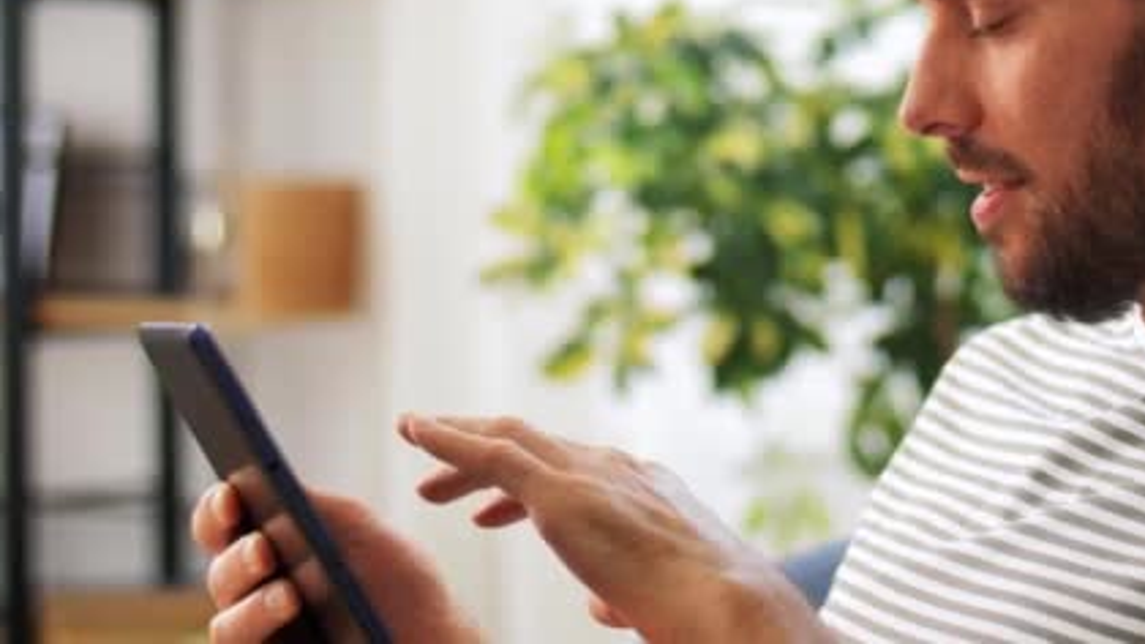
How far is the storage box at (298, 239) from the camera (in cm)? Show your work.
Edge pixels: (298, 177), (298, 317)
Real size ≈ 19.3 cm
Size in pixels = 317 − 177 = 140 px
Focal length ≈ 2180 px
Distance = focal length × real size ÷ size in pixels = 2180 × 19.3 ÷ 140 = 300.5 cm
